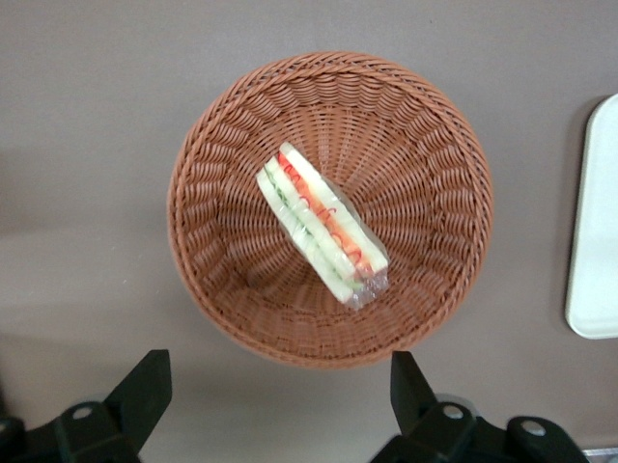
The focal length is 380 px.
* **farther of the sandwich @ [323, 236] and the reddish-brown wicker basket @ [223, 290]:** The reddish-brown wicker basket
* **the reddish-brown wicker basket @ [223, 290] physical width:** 11 inches
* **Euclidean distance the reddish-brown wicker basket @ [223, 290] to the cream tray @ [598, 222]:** 16 inches
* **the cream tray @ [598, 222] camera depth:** 16 inches
